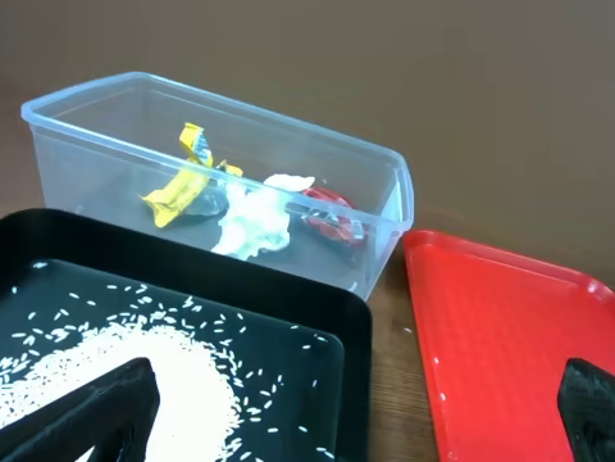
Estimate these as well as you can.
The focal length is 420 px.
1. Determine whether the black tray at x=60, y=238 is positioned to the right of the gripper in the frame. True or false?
false
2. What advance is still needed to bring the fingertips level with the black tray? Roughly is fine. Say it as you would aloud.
twenty-one centimetres
